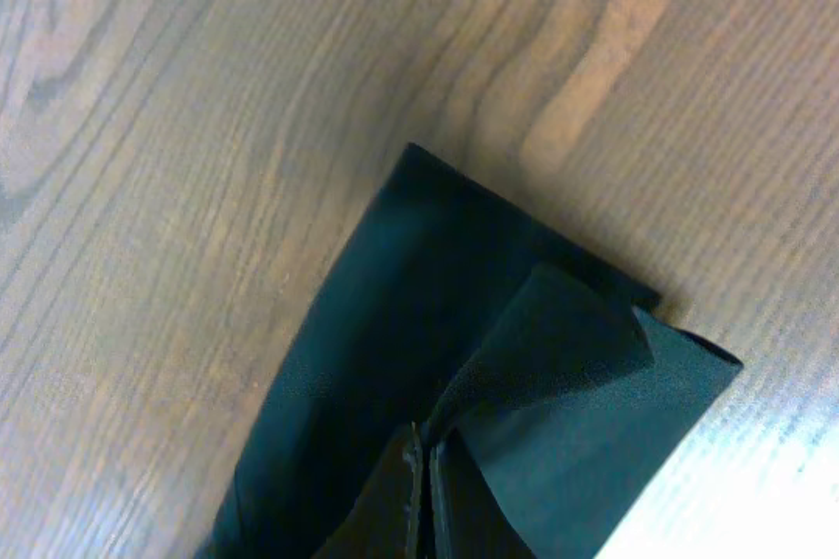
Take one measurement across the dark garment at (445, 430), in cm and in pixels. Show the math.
Actual size ≈ 15.4 cm
Edges: (296, 338), (609, 531)
Size in the image = √((609 - 296)² + (531 - 338)²) = 368 px
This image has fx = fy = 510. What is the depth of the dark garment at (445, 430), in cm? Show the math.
Distance from the camera = focal length × actual size / size in the image = 510 × 15.4 / 368 = 21.3 cm
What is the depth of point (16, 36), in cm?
29.8
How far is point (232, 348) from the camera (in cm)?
25.0
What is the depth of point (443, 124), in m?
0.21
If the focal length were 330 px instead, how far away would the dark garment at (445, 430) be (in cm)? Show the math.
Distance from the camera = focal length × actual size / size in the image = 330 × 15.4 / 368 = 13.8 cm
